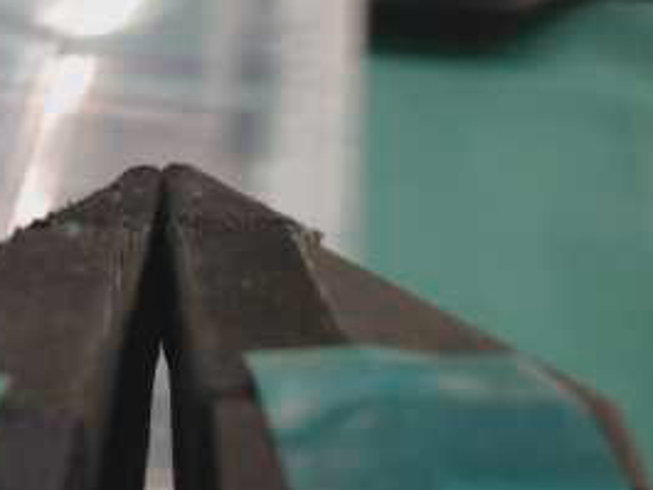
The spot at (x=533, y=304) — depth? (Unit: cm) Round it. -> About 61 centimeters.
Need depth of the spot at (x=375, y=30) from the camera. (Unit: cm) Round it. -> About 77 centimeters.
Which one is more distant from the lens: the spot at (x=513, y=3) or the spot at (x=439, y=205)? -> The spot at (x=513, y=3).
